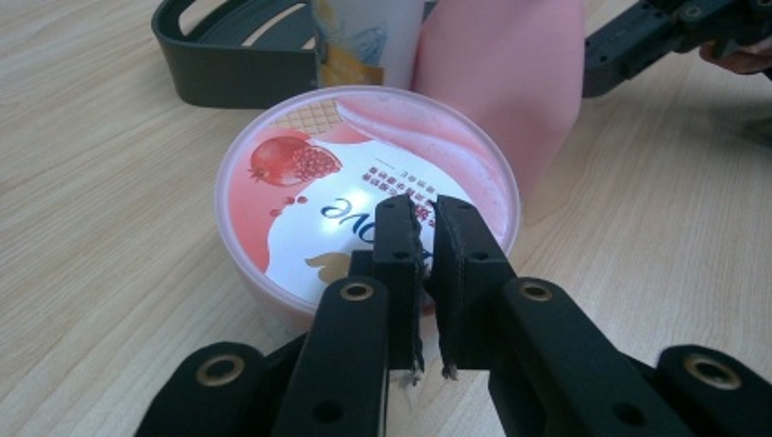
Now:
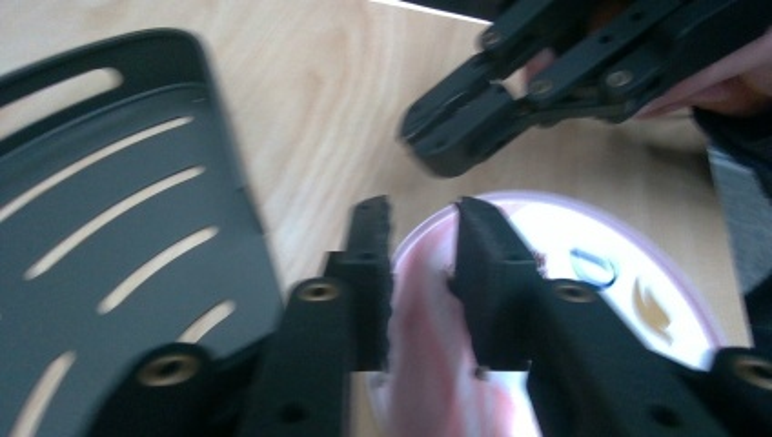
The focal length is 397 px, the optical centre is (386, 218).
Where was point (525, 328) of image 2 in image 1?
on the gripper
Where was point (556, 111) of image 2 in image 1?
moved
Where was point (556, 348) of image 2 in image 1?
on the gripper
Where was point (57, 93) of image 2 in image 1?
out of view
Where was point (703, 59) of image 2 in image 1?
out of view
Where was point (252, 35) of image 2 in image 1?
out of view
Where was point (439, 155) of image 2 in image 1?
moved
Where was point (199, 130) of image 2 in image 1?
out of view
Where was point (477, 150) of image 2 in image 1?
moved
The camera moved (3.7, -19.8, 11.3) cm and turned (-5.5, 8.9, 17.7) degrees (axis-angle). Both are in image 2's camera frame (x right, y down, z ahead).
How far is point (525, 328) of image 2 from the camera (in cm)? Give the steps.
Match in image 1: it moves with the camera, so can't triangulate
Estimated depth: about 7.3 cm
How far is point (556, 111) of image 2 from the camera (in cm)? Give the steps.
Match in image 1: it moved, so can't triangulate
Estimated depth: about 13.0 cm
